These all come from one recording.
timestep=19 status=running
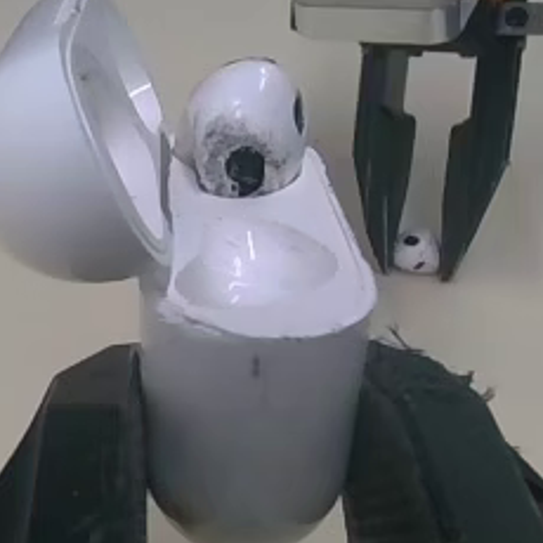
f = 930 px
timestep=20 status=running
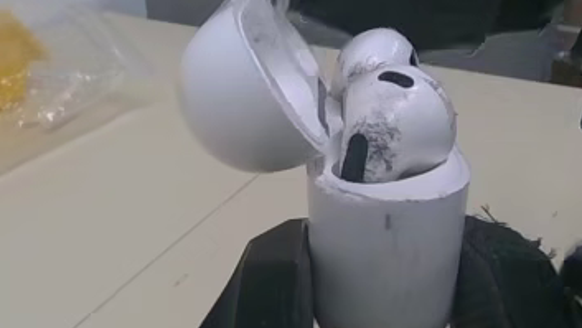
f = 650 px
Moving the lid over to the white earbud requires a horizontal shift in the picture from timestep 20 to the right.
